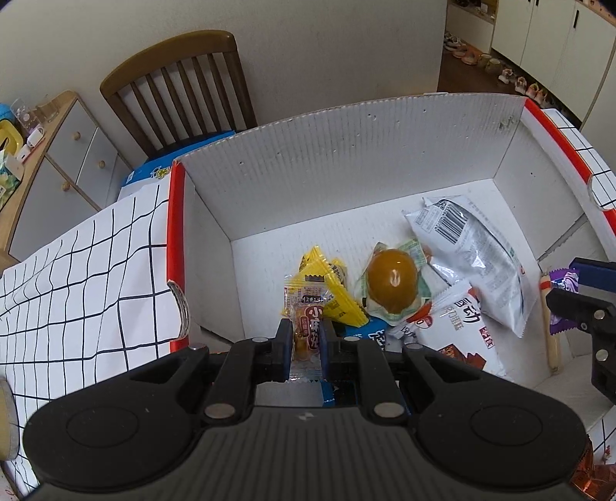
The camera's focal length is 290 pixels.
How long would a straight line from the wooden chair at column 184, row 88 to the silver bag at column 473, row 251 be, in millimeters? 885 millimeters
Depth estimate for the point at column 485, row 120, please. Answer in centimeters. 17.8 centimeters
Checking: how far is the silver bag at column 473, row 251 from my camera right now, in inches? 7.4 inches
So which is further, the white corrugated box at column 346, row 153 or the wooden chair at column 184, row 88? The wooden chair
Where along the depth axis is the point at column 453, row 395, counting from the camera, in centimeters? 6.0 centimeters
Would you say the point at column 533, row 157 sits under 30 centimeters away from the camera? Yes
